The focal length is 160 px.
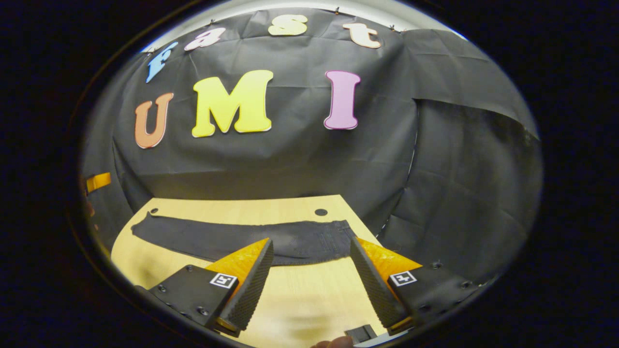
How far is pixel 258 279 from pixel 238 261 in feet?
0.074

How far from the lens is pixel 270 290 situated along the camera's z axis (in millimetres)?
255

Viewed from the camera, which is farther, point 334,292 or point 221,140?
point 221,140

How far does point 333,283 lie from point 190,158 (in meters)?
0.717

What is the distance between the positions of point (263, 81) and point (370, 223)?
3.306 ft

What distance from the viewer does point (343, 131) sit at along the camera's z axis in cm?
62.3

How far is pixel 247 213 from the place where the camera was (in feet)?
1.909

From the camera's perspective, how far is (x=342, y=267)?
0.338 meters

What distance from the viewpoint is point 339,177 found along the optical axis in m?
0.743

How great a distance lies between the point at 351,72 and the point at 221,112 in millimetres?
581

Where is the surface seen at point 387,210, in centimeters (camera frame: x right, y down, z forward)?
(47.3, 22.7, 85.1)

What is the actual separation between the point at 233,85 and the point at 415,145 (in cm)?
93.2

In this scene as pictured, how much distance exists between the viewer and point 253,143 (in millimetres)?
550

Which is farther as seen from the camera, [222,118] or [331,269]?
[222,118]

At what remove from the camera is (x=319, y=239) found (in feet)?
1.462

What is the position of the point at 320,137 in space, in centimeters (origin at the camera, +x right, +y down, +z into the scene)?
(4.2, -18.9, 60.6)

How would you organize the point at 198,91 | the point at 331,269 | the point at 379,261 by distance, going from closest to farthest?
the point at 379,261 < the point at 331,269 < the point at 198,91

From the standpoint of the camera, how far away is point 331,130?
0.606 metres

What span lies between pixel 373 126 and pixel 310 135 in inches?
12.29

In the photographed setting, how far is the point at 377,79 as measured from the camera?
0.543 m

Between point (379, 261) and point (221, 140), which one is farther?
point (221, 140)

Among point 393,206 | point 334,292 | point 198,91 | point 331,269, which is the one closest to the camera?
point 334,292

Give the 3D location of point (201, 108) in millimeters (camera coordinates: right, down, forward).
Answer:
(-432, -314, 440)
